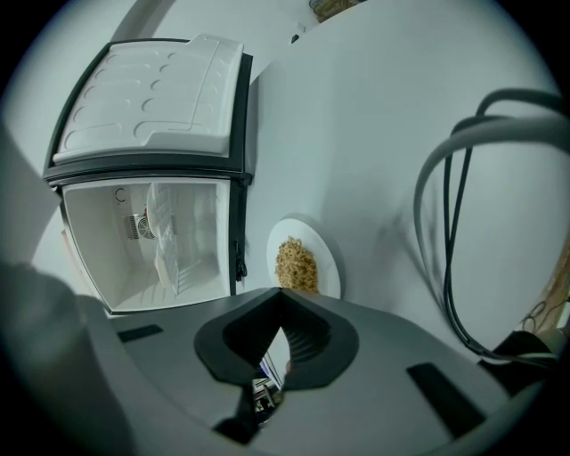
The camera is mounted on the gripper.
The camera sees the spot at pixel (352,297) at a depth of 12.2 cm.
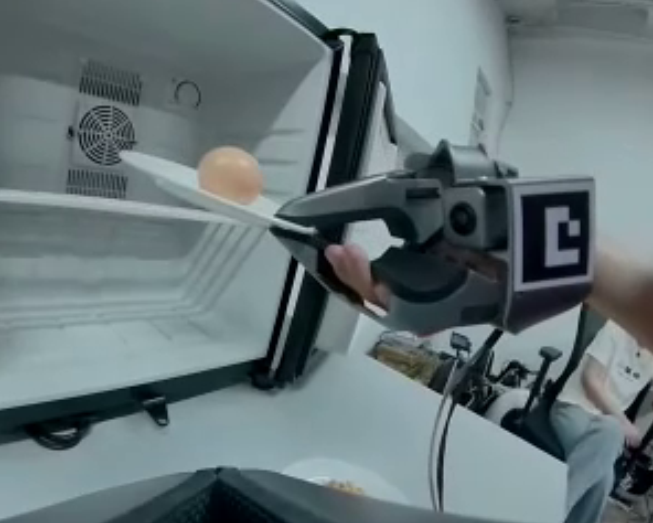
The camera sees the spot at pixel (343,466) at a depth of 33.6 cm.
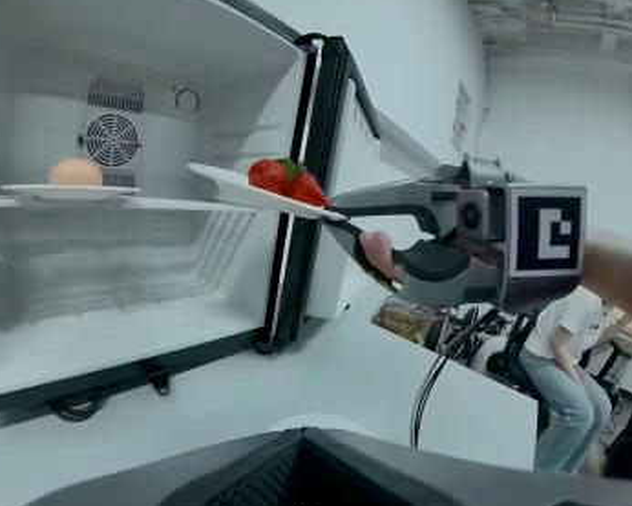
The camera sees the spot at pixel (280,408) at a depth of 32.0 cm.
